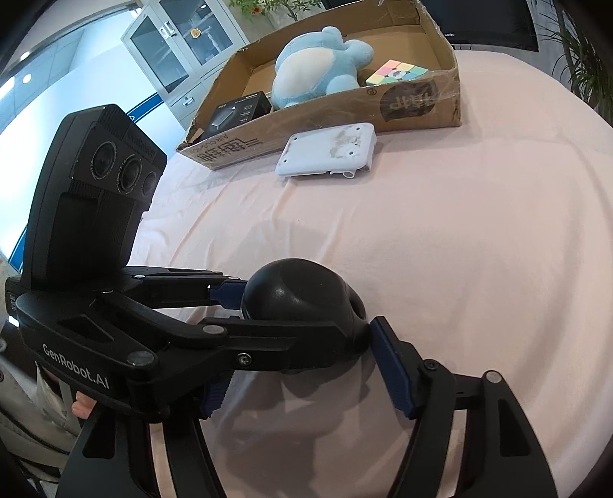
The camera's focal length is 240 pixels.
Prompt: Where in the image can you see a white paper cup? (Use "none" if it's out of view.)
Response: none

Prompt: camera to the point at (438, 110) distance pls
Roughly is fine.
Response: 188 mm

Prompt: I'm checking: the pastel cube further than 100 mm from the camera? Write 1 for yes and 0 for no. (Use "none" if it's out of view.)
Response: 1

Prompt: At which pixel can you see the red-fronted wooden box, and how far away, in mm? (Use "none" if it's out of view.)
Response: none

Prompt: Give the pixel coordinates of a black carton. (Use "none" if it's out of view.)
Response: (237, 111)

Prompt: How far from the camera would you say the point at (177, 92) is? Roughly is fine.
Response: 1099 mm

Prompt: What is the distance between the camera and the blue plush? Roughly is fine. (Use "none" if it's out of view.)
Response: 228 mm

